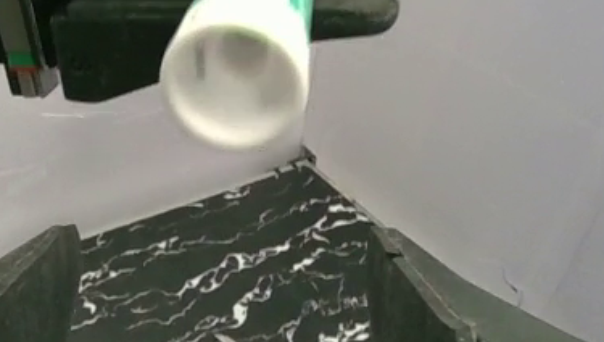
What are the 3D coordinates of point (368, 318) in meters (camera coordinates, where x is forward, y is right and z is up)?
(0.745, 0.068, -0.155)

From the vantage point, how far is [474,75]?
2.468ft

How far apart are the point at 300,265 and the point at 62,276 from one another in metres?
0.667

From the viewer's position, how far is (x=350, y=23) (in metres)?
0.147

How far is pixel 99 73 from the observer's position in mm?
164

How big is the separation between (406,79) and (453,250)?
206 millimetres

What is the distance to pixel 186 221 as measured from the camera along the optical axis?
0.821 meters

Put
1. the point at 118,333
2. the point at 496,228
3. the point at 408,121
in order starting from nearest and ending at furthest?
1. the point at 118,333
2. the point at 496,228
3. the point at 408,121

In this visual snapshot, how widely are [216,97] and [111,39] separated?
7.3 centimetres

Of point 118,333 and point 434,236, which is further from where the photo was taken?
point 434,236

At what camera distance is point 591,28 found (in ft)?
2.117

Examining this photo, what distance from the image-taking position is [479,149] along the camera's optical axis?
0.770 metres

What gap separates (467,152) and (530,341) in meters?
0.718

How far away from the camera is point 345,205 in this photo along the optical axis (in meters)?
0.900

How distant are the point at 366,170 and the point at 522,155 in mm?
232

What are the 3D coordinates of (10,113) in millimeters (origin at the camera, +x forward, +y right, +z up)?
(681, -293, 57)

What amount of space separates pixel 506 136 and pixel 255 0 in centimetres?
68.2

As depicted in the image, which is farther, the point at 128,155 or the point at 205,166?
the point at 205,166

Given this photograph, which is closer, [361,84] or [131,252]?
[131,252]

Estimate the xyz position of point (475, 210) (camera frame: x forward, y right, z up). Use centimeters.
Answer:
(79.1, 19.1, -4.4)

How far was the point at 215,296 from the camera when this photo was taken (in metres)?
0.733

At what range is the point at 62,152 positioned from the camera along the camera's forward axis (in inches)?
29.42

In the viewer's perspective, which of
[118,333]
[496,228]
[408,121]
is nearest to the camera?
[118,333]
